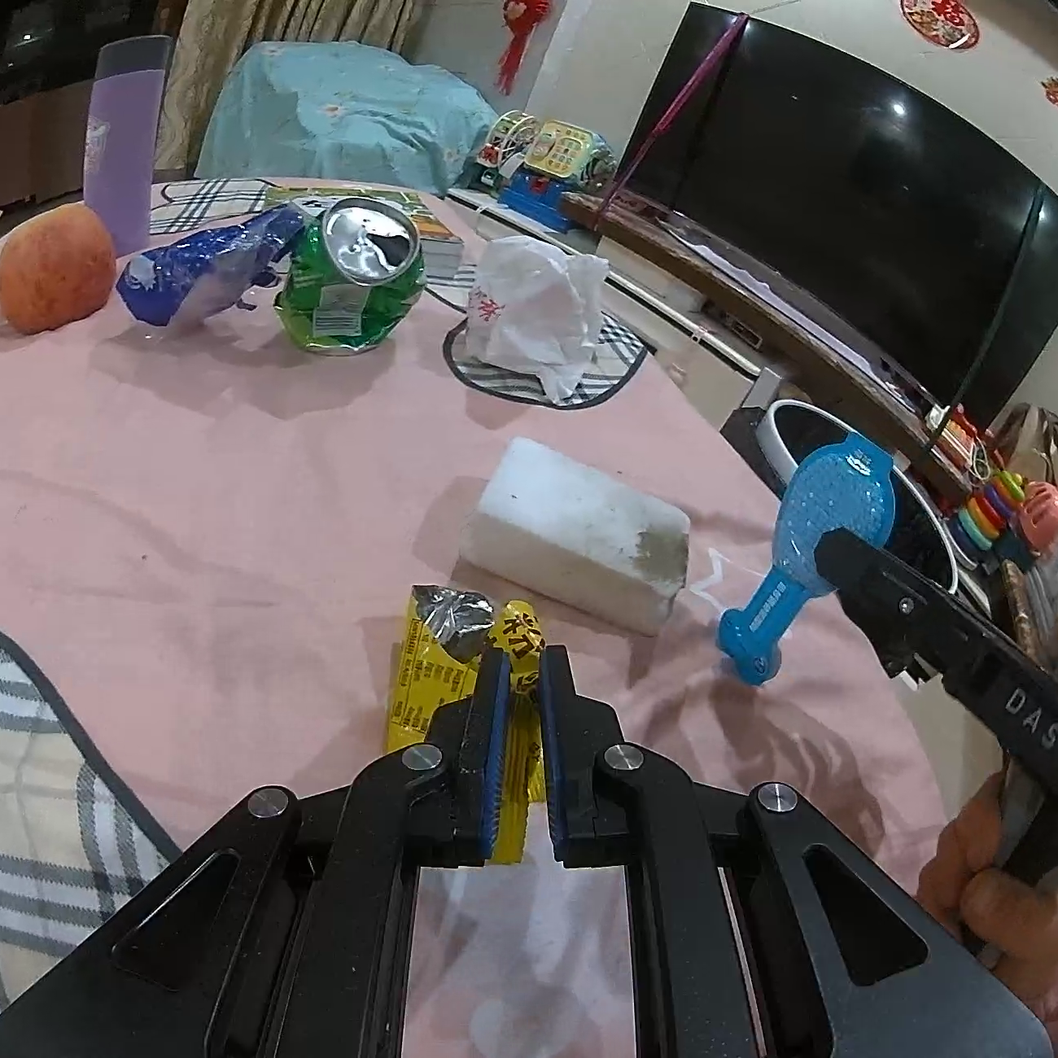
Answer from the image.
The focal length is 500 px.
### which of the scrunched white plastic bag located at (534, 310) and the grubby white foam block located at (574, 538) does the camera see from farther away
The scrunched white plastic bag.

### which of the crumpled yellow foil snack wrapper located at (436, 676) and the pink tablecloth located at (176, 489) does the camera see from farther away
The pink tablecloth.

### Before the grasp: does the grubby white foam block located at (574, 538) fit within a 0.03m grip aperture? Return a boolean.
False

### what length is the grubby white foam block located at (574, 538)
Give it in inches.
3.1in.

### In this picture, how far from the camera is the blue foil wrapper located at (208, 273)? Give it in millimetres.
182mm.

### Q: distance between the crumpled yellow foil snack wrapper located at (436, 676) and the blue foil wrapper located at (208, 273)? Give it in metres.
0.210m.

